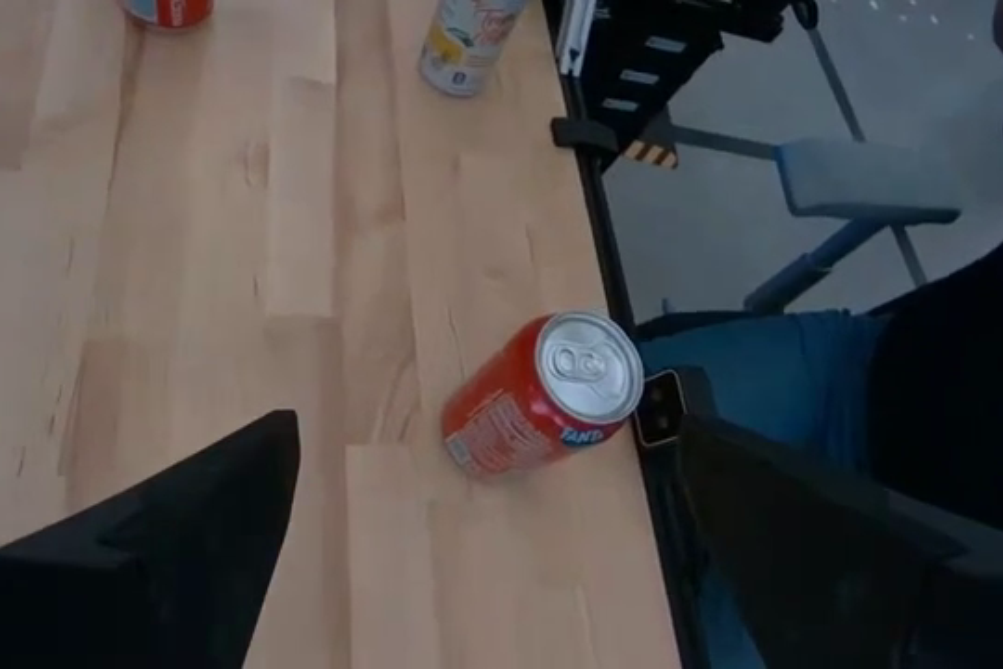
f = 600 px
* **breadth of the red can @ x=548, y=398:** 0.058 metres.
* **the white can @ x=470, y=28 vs the red can @ x=548, y=398 nearer:** The red can.
* **3D distance between the red can @ x=548, y=398 and the white can @ x=470, y=28:** 0.292 metres.
